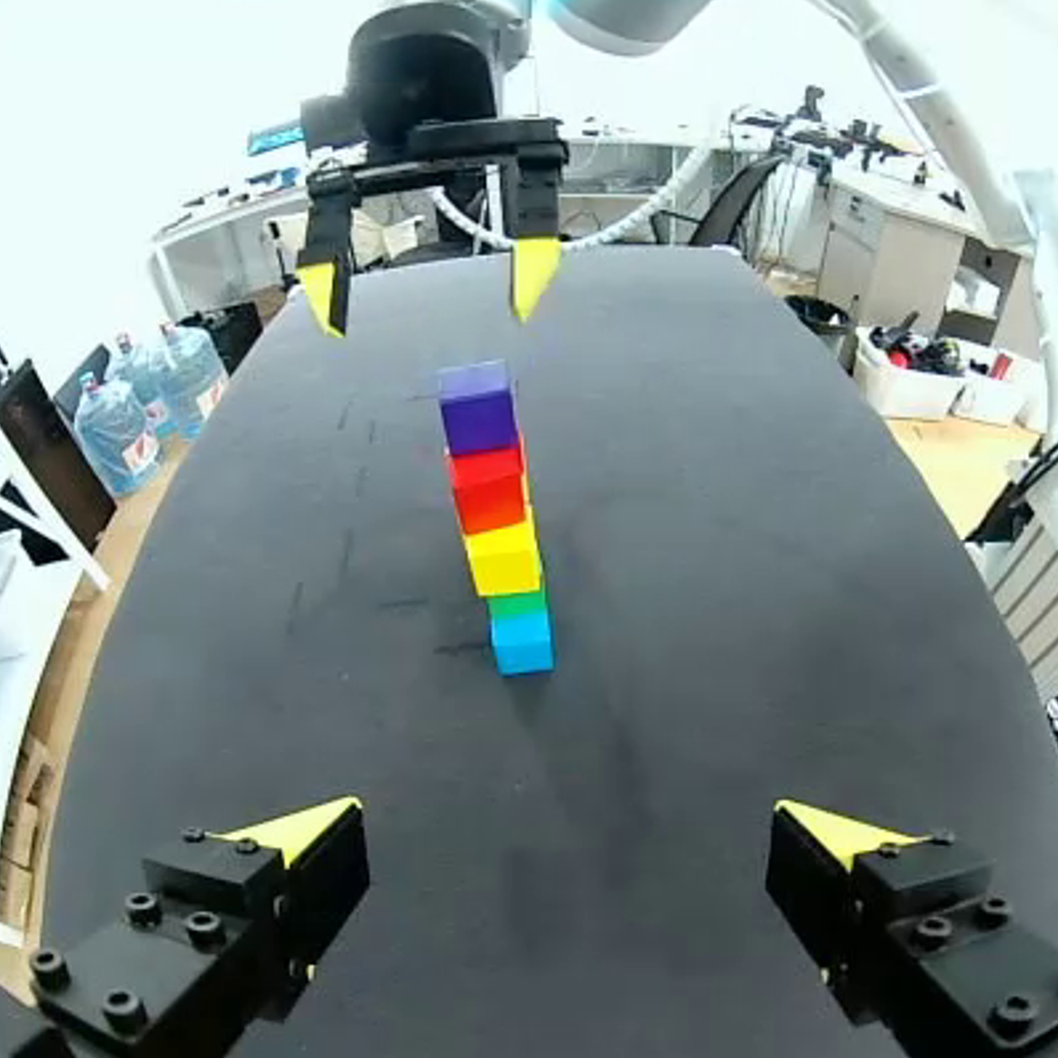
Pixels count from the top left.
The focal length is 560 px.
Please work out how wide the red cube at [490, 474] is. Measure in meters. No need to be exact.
0.03 meters
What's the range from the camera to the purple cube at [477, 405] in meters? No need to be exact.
0.22 meters
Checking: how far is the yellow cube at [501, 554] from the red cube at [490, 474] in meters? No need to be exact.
0.04 meters
